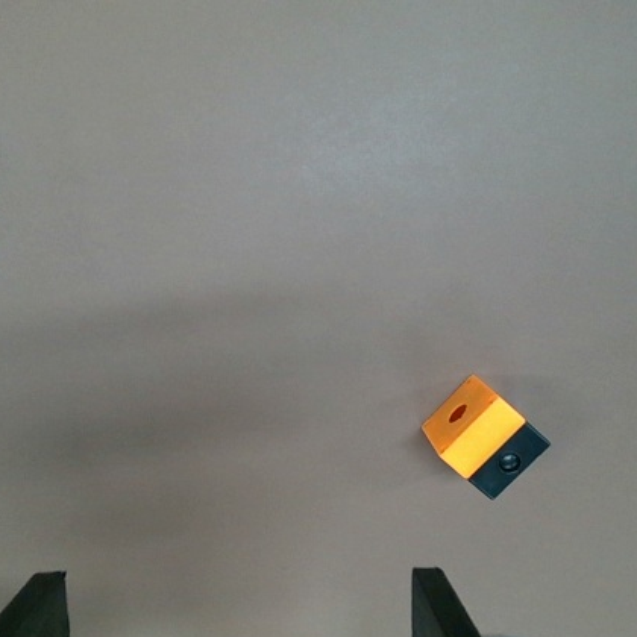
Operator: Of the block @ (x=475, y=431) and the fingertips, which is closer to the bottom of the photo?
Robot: The fingertips
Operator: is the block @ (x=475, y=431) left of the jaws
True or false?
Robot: False
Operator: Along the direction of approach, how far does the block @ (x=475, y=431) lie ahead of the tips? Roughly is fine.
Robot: 33 cm
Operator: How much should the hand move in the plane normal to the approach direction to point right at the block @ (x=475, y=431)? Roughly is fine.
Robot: 18 cm to the right and 3 cm down
